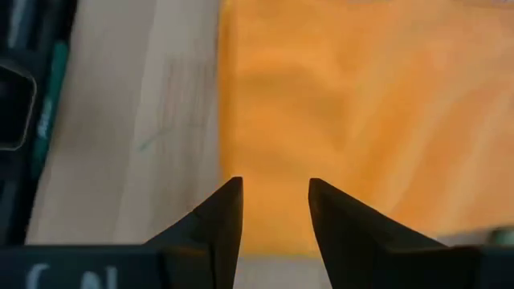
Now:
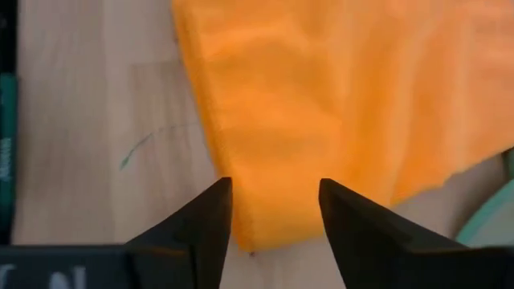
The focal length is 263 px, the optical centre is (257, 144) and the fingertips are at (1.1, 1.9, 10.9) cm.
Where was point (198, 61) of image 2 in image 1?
[230, 72]
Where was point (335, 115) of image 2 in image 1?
[343, 151]
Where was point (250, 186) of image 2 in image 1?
[248, 196]
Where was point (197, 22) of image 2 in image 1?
[238, 35]
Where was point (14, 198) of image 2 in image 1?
[46, 154]
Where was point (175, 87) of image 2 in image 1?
[204, 88]
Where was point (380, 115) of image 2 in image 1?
[386, 161]
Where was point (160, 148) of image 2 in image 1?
[177, 141]
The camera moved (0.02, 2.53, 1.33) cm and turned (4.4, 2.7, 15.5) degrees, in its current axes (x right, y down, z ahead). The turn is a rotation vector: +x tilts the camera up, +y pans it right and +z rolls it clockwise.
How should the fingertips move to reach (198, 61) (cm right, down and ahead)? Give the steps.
Same point in image 1: (230, 72)
Lens distortion: small
Without the rotation = (230, 72) rotated by (-4.4, -2.7, -15.5) degrees = (203, 104)
Parallax in y = 104 − 61 = 43 px
Pixels from centre = 104 − 144 = -40 px
Depth = (focal length × move down − pixels from centre × move ahead) ÷ parallax = (263 × 2.53 − (-40) × 1.33) ÷ 43 = (665.39 − (-53.2)) ÷ 43 = 718.59 ÷ 43 = 16.7 cm
Right of the camera = (x − centre x) × depth ÷ focal length = (198 − 257) × 16.7 ÷ 263 = -3.7 cm
Down from the camera = (y − centre y) × depth ÷ focal length = (61 − 144) × 16.7 ÷ 263 = -5.3 cm
Offset = (right, down, depth) − fingertips = (-3.7, -5.3, 16.7) − (1.1, 1.9, 10.9) = (-4.8, -7.2, 5.8) cm
Between the fingers? no
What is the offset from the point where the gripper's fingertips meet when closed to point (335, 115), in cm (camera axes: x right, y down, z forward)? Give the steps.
Same point in image 1: (343, 151)
Lens distortion: small
Without the rotation = (343, 151) rotated by (-4.4, -2.7, -15.5) degrees = (331, 149)
Parallax in y = 149 − 115 = 34 px
Pixels from centre = 149 − 144 = 5 px
Depth = (focal length × move down − pixels from centre × move ahead) ÷ parallax = (263 × 2.53 − 5 × 1.33) ÷ 34 = (665.39 − 6.65) ÷ 34 = 658.74 ÷ 34 = 19.4 cm
Right of the camera = (x − centre x) × depth ÷ focal length = (335 − 257) × 19.4 ÷ 263 = 5.8 cm
Down from the camera = (y − centre y) × depth ÷ focal length = (115 − 144) × 19.4 ÷ 263 = -2.1 cm
Offset = (right, down, depth) − fingertips = (5.8, -2.1, 19.4) − (1.1, 1.9, 10.9) = (4.7, -4.0, 8.5) cm
Between the fingers? no
